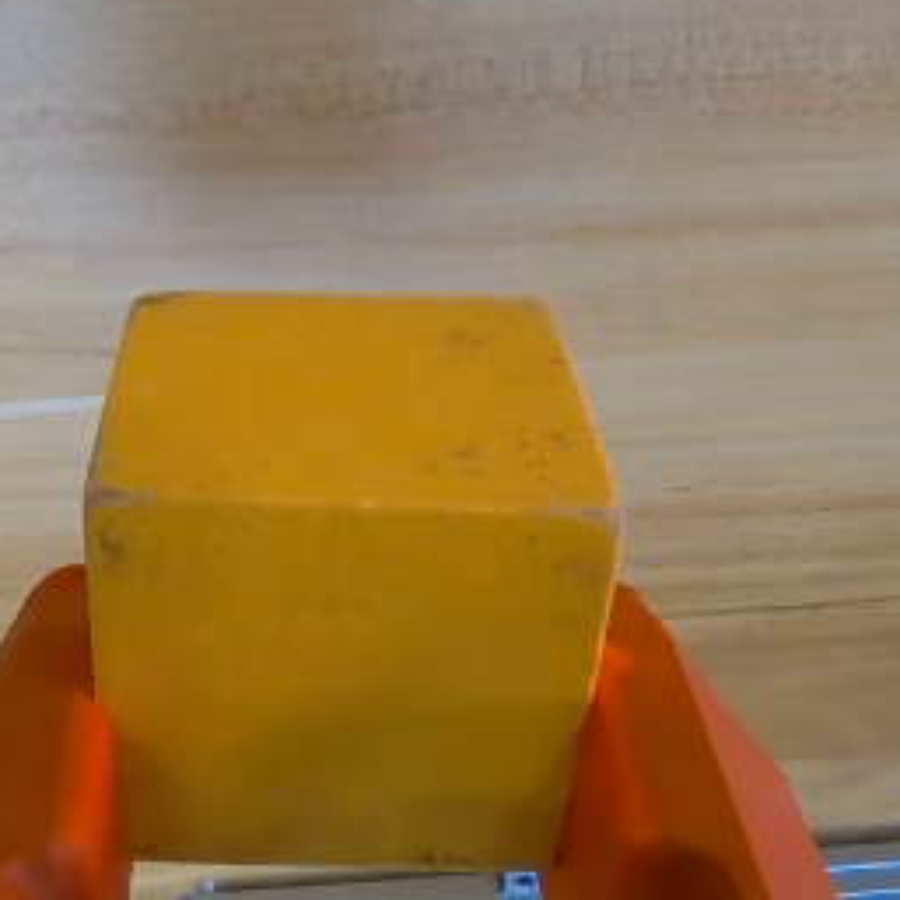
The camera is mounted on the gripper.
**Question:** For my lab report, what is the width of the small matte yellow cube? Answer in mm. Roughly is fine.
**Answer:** 42 millimetres

